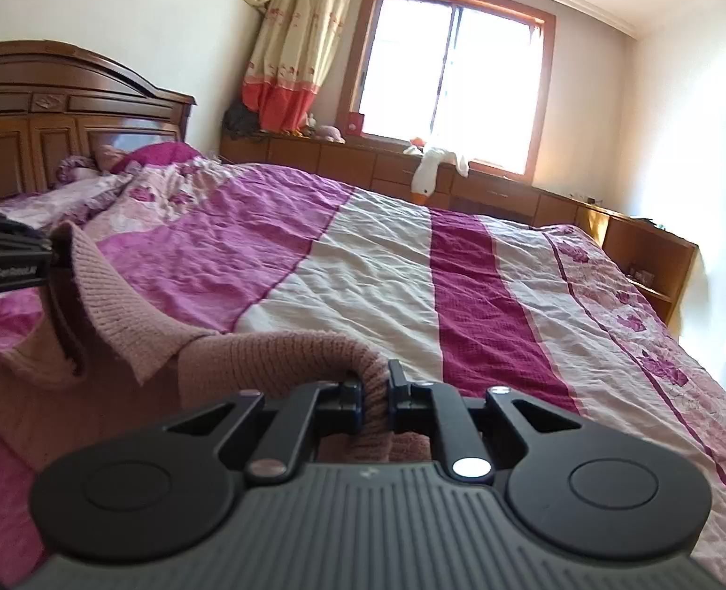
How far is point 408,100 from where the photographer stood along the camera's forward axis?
2435 mm

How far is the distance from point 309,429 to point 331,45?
284.9cm

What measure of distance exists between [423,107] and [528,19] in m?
1.246

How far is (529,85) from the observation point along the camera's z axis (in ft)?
7.146

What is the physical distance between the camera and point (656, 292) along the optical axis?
4.763ft

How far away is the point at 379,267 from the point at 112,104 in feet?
4.931

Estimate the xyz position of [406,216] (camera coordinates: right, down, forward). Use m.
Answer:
(0.133, -0.239, 1.042)

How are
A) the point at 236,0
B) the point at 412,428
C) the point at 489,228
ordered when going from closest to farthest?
the point at 412,428 < the point at 489,228 < the point at 236,0

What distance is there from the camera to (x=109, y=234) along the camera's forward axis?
2.014ft

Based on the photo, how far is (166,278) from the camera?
1.769ft

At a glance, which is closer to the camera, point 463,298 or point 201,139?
point 463,298

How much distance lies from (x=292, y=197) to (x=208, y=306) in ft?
2.244

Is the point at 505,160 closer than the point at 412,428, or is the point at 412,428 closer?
the point at 412,428

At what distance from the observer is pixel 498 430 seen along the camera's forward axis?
3.02 inches

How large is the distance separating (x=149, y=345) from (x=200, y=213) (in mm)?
886

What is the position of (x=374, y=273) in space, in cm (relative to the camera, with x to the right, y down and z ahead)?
(2.3, -4.4, 70.1)

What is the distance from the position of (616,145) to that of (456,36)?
5.188ft

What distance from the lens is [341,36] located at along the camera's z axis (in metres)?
2.222

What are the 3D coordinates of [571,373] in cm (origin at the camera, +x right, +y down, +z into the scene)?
(30.9, 12.0, 44.6)

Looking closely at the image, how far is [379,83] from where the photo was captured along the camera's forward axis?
242.1cm

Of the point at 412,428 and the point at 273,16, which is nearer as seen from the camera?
the point at 412,428

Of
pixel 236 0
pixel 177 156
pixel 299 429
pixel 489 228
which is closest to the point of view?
pixel 299 429

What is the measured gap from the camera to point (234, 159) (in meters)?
2.253
